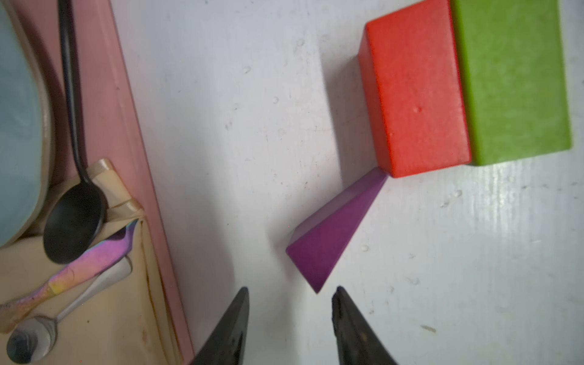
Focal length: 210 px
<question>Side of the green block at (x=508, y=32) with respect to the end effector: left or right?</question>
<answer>Right.</answer>
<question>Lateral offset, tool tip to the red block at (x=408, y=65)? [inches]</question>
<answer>Right: 1.8 in.</answer>
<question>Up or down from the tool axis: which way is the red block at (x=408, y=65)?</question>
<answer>Up.</answer>
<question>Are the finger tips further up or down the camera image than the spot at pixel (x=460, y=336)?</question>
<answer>Up.</answer>
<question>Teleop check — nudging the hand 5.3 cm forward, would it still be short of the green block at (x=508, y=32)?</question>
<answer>No.</answer>
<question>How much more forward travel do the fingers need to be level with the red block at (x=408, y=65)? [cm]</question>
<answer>2.6 cm.</answer>
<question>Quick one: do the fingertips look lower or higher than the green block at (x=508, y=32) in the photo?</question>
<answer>Lower.</answer>
